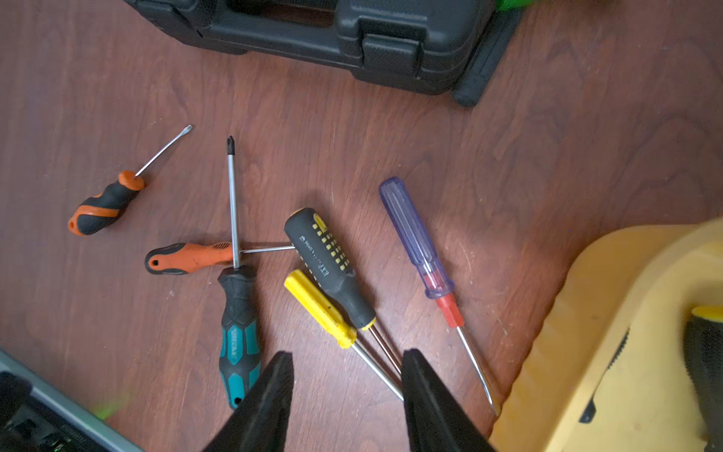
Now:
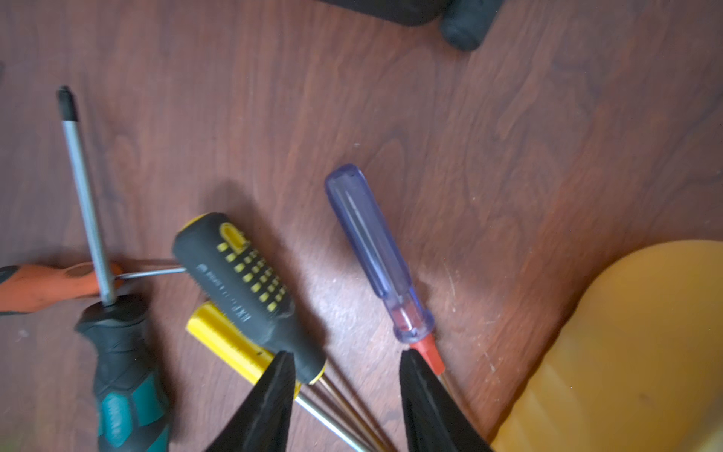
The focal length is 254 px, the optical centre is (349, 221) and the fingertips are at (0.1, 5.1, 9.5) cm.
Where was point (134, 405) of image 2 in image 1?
[245, 338]
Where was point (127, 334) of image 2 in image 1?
[246, 287]
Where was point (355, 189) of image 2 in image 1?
[398, 192]
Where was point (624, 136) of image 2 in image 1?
[587, 155]
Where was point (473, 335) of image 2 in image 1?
[488, 303]
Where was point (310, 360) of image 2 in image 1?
[364, 310]
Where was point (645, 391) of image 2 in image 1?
[595, 314]
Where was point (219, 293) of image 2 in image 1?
[311, 256]
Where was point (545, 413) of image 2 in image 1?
[548, 360]
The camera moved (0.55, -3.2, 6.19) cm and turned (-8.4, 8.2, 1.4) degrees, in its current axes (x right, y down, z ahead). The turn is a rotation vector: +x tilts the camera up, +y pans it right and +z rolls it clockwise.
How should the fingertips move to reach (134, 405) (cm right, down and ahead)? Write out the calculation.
In image 1: (245, 338)
Lens distortion: small
Corrected for the turn = (245, 338) rotated by (8.4, -8.2, -1.4) degrees = (210, 305)
Disparity in y = 305 - 405 = -100 px
Pixels from centre = 305 - 221 = 84 px
Depth = (focal length * move down - pixels from centre * move ahead) / disparity = (254 * (-3.2) - 84 * 6.19) / (-100) = (-812.8 - 519.96) / (-100) = -1332.76 / (-100) = 13.3 cm
Right of the camera ≈ -11.2 cm
Down from the camera ≈ 9.0 cm
From the fingertips = (right, down, depth) - fingertips = (-11.2, 9.0, 13.3) - (0.1, 5.1, 9.5) = (-11.3, 3.9, 3.8) cm
Between the fingers? no
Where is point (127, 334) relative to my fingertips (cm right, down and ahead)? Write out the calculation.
In image 1: (246, 287)
Lens distortion: small
Corrected for the turn = (246, 287) rotated by (8.4, -8.2, -1.4) degrees = (206, 255)
Disparity in x = 206 - 127 = 79 px
Pixels from centre = 206 - 349 = -143 px
Depth = (focal length * move right - pixels from centre * move ahead) / disparity = (254 * 0.55 - (-143) * 6.19) / 79 = (139.7 - (-885.17)) / 79 = 1024.87 / 79 = 13.0 cm
Right of the camera ≈ -11.4 cm
Down from the camera ≈ 5.4 cm
From the fingertips = (right, down, depth) - fingertips = (-11.4, 5.4, 13.0) - (0.1, 5.1, 9.5) = (-11.5, 0.3, 3.5) cm
Between the fingers? no
